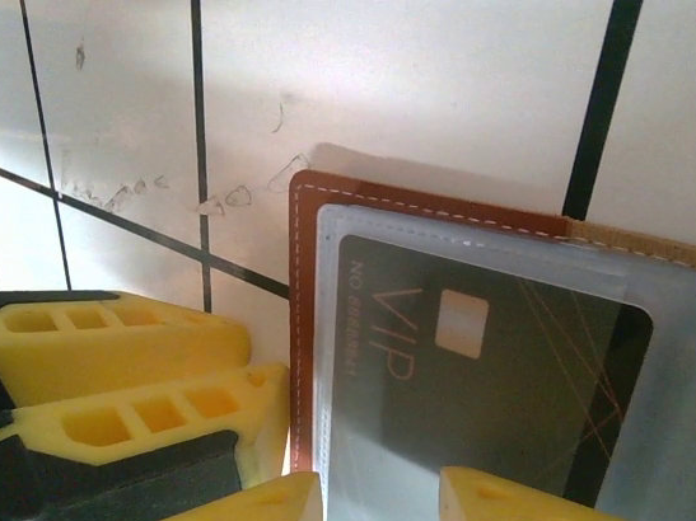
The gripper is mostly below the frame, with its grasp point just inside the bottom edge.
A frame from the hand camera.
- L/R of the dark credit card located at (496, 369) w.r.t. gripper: Right
